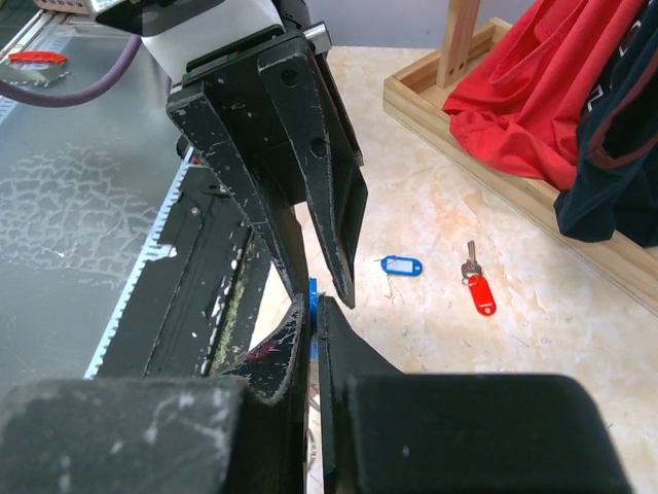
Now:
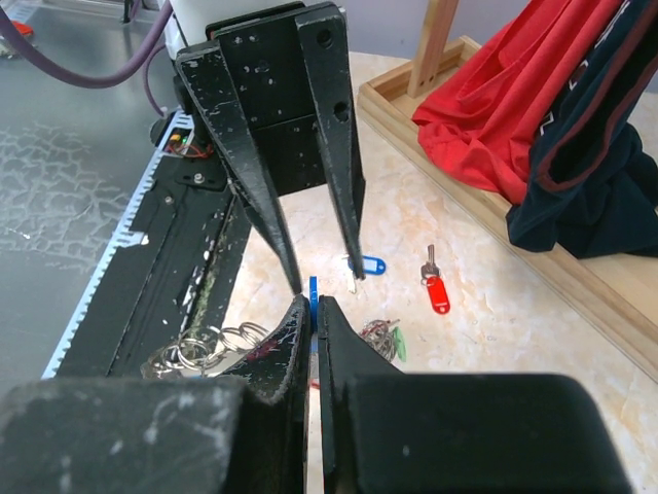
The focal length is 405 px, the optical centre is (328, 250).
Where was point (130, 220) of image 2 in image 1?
[158, 233]
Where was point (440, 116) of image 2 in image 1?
[473, 103]
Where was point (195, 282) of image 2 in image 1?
[224, 292]
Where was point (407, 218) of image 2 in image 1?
[443, 214]
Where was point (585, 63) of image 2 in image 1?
[637, 24]
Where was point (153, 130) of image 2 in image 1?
[179, 143]
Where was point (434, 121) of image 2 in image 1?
[466, 109]
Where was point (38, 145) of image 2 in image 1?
[72, 166]
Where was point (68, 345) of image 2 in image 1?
[100, 361]
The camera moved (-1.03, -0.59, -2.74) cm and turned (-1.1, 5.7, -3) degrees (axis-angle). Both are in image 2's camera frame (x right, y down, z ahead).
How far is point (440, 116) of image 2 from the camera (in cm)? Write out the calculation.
Match in image 1: (473, 103)
Lens distortion: small
With the camera's turn undone = (473, 103) rotated by (1.1, -5.7, 3) degrees = (437, 105)
Shift in y = 105 − 116 = -11 px
Pixels from centre = 105 − 250 = -145 px
Depth = (focal length × move down − pixels from centre × move ahead) / shift = (405 × (-0.59) − (-145) × (-2.74)) / (-11) = (-238.95 − 397.3) / (-11) = -636.25 / (-11) = 57.8 cm
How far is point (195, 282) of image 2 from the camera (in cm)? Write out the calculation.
Match in image 1: (224, 292)
Lens distortion: small
With the camera's turn undone = (224, 292) rotated by (1.1, -5.7, 3) degrees = (178, 279)
Shift in x = 178 − 195 = -17 px
Pixels from centre = 178 − 328 = -150 px
Depth = (focal length × move right − pixels from centre × move ahead) / shift = (405 × (-1.03) − (-150) × (-2.74)) / (-17) = (-417.15 − 411) / (-17) = -828.15 / (-17) = 48.7 cm
